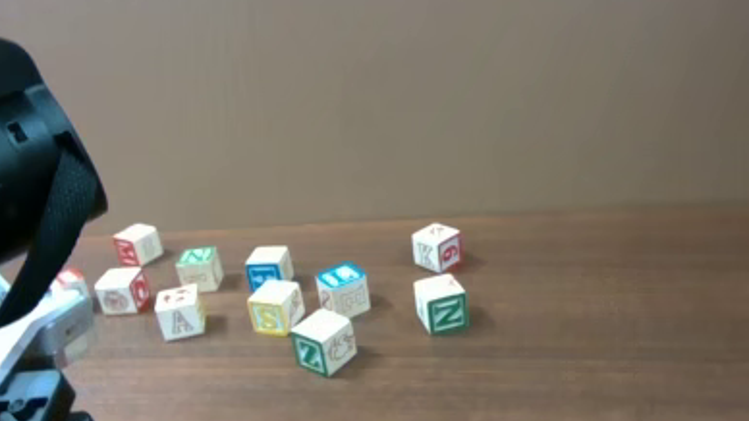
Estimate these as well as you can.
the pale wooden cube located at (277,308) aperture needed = 4.1 centimetres.
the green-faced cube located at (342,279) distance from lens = 47.6 centimetres.
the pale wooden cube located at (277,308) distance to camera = 46.3 centimetres.
